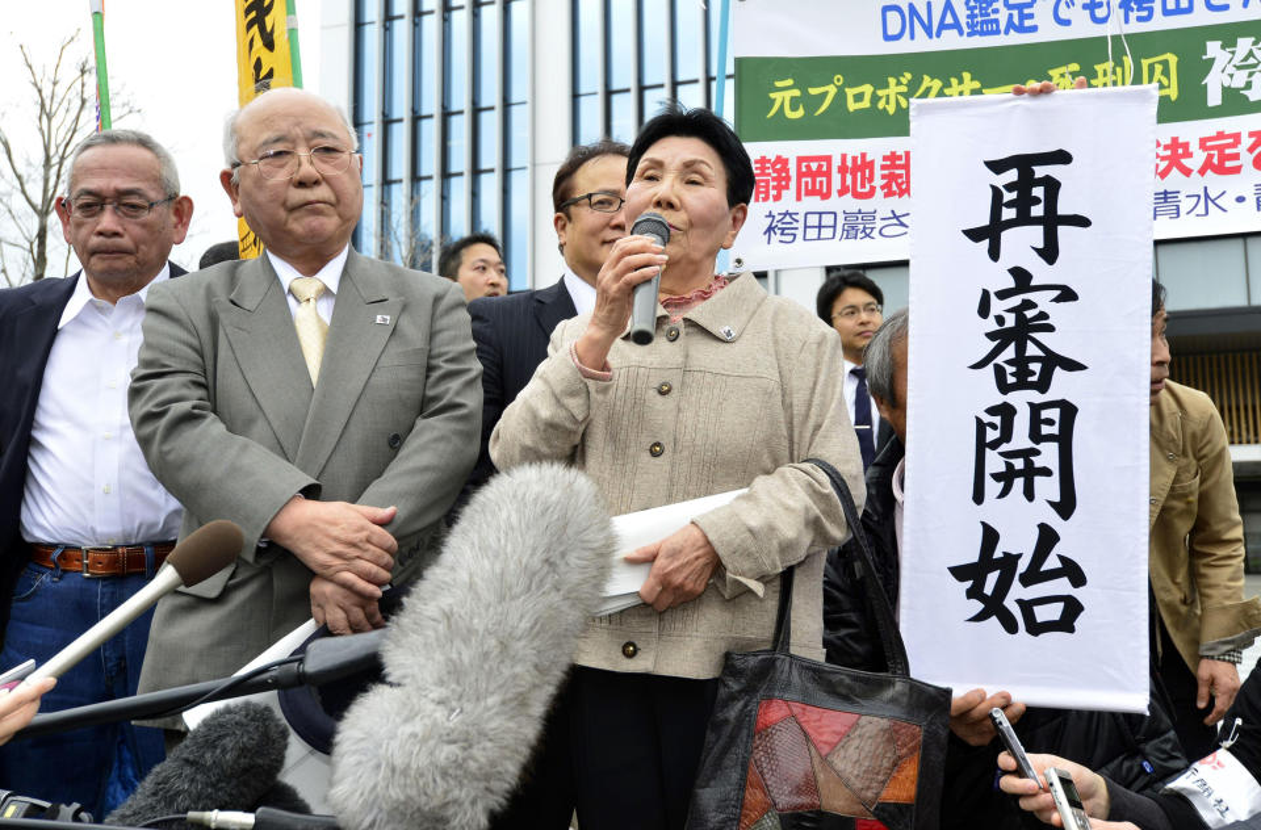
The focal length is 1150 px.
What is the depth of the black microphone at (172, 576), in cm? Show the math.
Edge pixels: (22, 681), (242, 535)
Real size parallel to the image plane ≈ 37.0 cm
Apparent size = √((242 - 22)² + (681 - 535)²) = 264 px
Distance = focal length × real size / apparent size = 1150 × 37.0 / 264 = 161.2 cm
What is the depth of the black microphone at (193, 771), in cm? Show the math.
Edge pixels: (104, 821), (303, 802)
Real size parallel to the image plane ≈ 28.9 cm
Apparent size = √((303 - 104)² + (821 - 802)²) = 200 px
Distance = focal length × real size / apparent size = 1150 × 28.9 / 200 = 166.2 cm
